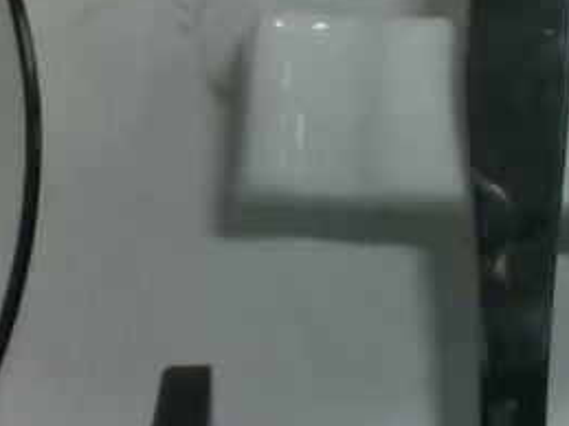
The spot at pixel column 260, row 378 appears at a camera distance of 21.8cm.
The depth of the spot at pixel column 27, row 143 is 20.6cm.
Measured from the camera, the spot at pixel column 319, row 148 is 21.2cm away.
